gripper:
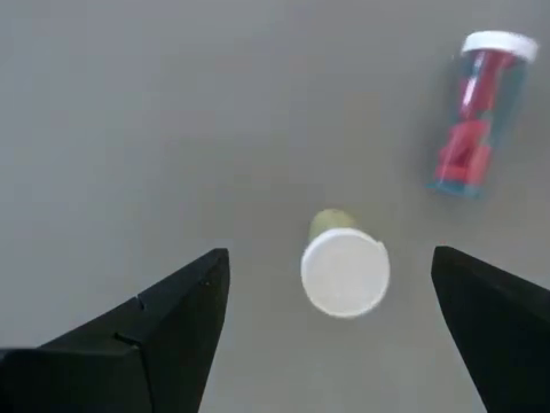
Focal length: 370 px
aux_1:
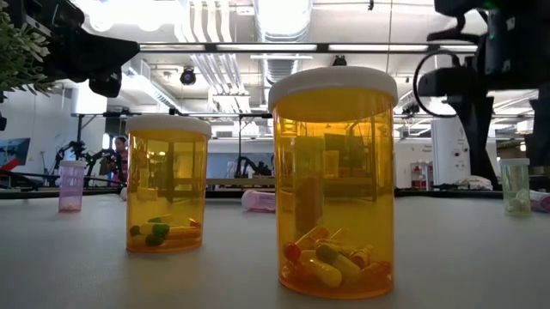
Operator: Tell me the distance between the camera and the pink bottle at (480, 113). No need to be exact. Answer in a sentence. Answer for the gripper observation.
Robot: The camera is separated from the pink bottle at (480, 113) by 0.13 m.
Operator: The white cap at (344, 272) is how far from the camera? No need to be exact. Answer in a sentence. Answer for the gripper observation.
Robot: Seen from the camera, the white cap at (344, 272) lies at a depth of 0.10 m.
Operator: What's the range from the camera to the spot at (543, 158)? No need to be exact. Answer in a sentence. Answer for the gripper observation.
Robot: Relative to the camera, the spot at (543, 158) sits at a depth of 0.15 m.
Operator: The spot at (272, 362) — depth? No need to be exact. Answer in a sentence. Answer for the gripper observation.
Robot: From the lens, the spot at (272, 362) is about 0.18 m away.
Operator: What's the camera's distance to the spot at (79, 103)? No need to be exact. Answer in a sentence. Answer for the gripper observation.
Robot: The spot at (79, 103) appears at a camera distance of 0.17 m.
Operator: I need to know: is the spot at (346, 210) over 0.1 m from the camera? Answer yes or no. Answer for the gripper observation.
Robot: Yes
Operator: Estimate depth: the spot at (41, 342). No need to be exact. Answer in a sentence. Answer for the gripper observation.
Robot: From where the picture was taken, the spot at (41, 342) is about 0.19 m away.
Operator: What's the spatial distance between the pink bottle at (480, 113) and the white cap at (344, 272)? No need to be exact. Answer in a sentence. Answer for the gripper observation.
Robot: Taking depth into account, the pink bottle at (480, 113) and the white cap at (344, 272) are 0.09 m apart.
